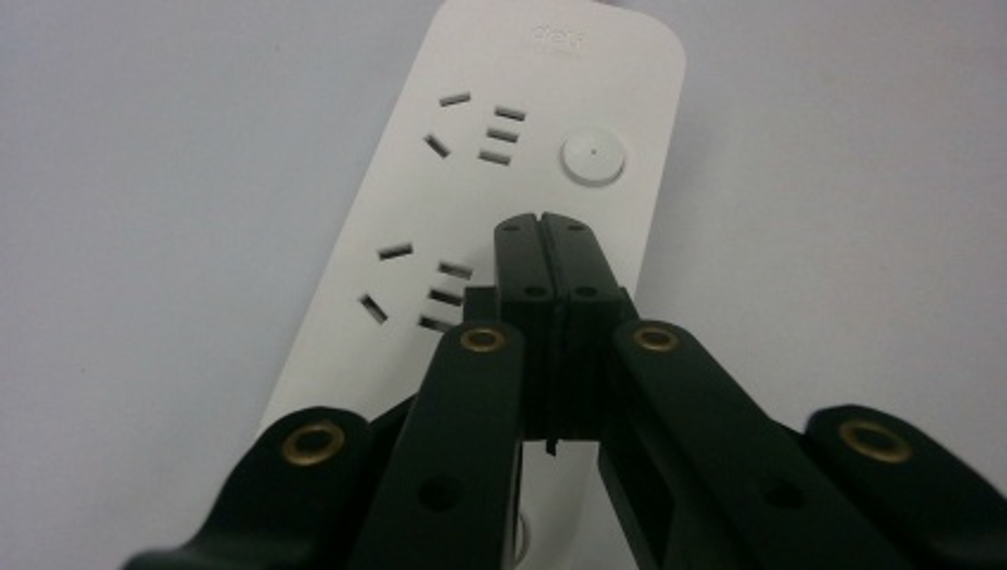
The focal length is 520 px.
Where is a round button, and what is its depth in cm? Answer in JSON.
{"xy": [592, 155], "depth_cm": 12.0}
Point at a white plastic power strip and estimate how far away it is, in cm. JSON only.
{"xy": [533, 119], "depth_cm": 12.6}
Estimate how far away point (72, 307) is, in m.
0.149
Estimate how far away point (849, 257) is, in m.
0.142
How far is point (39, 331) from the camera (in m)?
0.147
